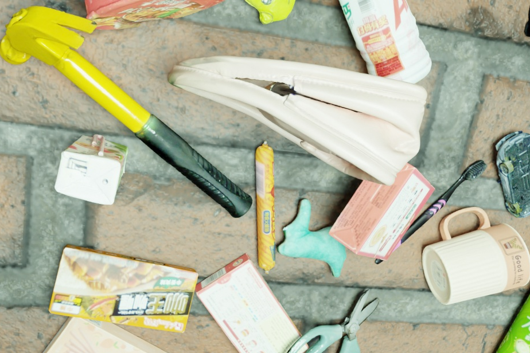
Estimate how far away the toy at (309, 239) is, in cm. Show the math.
Opposite edges: (282, 228), (346, 255)
True size ≈ 8.5 cm
Size in pixels = √((346 − 282)² + (255 − 228)²) = 69 px
Focal length ≈ 530 px
Distance from the camera = focal length × true size / size in pixels = 530 × 8.5 / 69 = 65.3 cm
